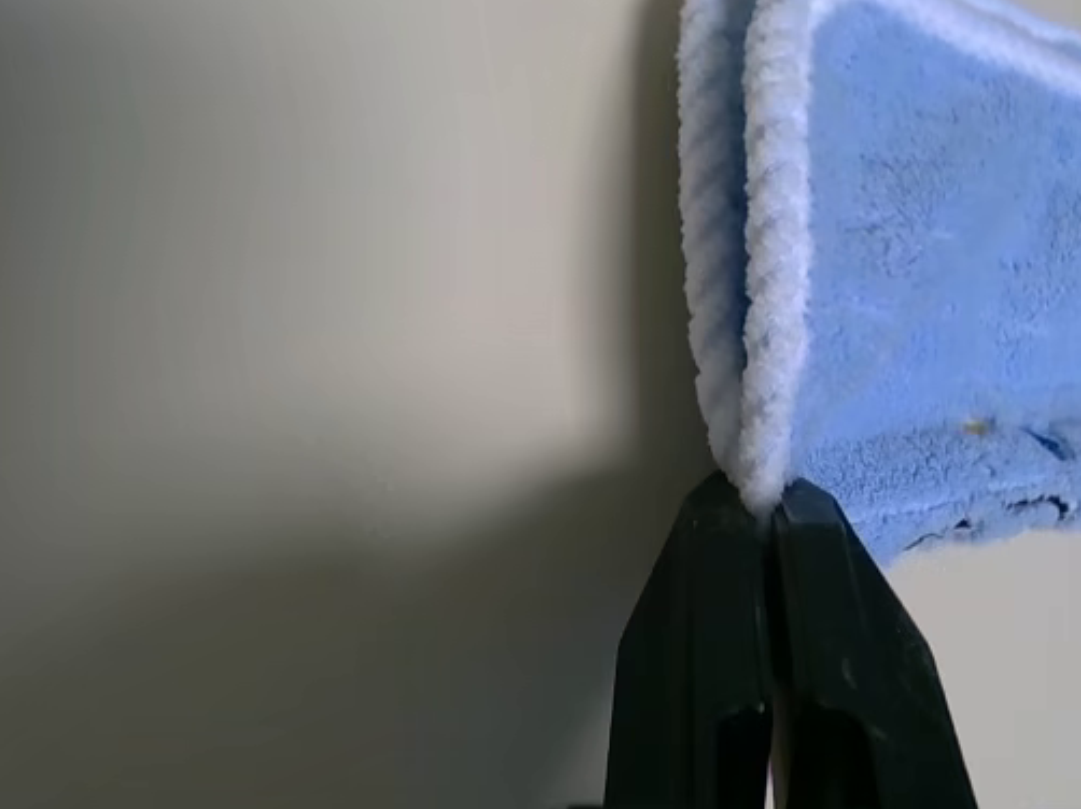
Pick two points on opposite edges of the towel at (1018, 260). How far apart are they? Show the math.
Real size ~ 9.5 cm
Edges: (1018, 9), (1018, 530)
Size in pixels = 530 - 9 = 521 px
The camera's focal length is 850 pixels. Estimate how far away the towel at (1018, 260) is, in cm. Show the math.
Depth = focal length * real size / size in pixels = 850 * 9.5 / 521 = 15.5 cm
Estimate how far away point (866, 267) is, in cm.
13.4
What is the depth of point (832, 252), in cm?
13.0
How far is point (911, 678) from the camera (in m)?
0.08
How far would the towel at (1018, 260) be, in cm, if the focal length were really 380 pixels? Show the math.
Depth = focal length * real size / size in pixels = 380 * 9.5 / 521 = 6.9 cm
